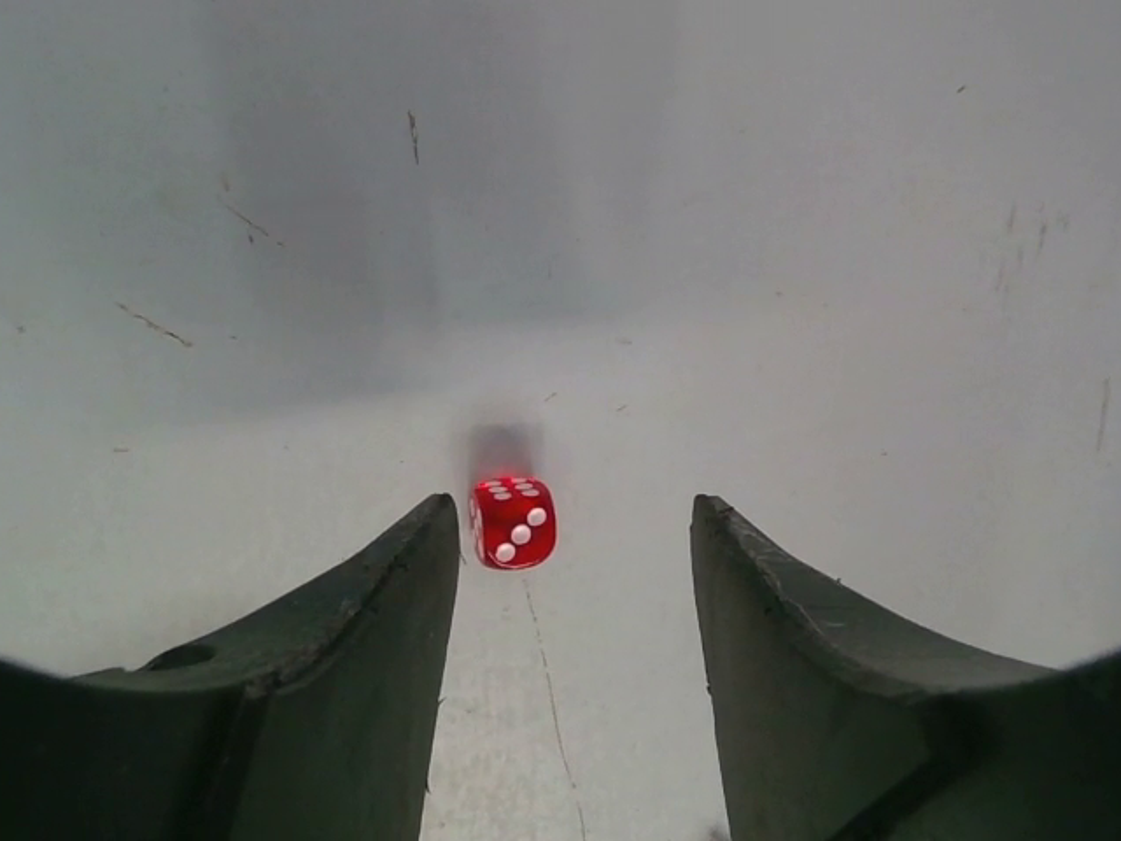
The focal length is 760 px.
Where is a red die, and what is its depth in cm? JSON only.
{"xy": [512, 508], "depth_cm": 17.2}
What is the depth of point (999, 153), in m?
0.217
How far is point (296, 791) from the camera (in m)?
0.064
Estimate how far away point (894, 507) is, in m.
0.230
